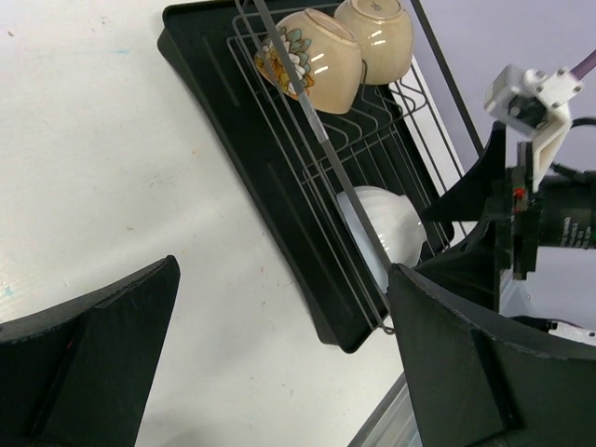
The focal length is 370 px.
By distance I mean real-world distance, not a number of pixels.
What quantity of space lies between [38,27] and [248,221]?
10.41 inches

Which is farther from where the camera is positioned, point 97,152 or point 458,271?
point 97,152

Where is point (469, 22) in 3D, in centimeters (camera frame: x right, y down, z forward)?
(30.3, -35.5, 63.1)

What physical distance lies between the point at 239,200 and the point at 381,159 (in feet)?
0.664

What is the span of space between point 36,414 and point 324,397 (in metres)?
0.416

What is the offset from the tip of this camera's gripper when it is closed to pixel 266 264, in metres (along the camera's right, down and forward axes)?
(-0.029, 0.028, 0.274)

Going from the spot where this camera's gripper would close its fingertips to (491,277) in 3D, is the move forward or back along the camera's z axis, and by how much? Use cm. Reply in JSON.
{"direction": "forward", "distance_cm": 11.7}

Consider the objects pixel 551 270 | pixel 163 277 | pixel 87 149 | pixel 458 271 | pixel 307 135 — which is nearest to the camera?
pixel 163 277

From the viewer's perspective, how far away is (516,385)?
0.202ft

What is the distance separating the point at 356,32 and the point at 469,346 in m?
0.397

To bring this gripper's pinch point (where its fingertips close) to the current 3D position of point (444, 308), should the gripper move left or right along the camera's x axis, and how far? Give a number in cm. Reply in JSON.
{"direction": "right", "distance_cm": 4.4}

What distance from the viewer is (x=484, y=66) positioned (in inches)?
25.50

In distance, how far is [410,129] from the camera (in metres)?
0.545

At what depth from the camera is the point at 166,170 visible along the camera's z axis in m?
0.372

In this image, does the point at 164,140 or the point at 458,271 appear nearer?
the point at 458,271

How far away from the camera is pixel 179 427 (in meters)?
0.340

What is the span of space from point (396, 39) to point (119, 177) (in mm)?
329

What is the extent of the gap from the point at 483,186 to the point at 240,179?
254 mm

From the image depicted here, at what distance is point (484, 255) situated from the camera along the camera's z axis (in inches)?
10.21

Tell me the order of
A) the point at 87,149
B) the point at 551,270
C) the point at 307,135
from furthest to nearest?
the point at 551,270 → the point at 307,135 → the point at 87,149

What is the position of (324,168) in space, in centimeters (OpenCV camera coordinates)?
(3.3, -6.9, 43.6)

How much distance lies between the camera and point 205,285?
377mm

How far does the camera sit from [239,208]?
414 mm

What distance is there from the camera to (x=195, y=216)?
1.254 ft

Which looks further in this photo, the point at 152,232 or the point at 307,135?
the point at 307,135

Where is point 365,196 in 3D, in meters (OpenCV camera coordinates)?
(0.068, -0.029, 0.361)

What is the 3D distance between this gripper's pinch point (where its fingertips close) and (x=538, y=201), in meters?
0.202
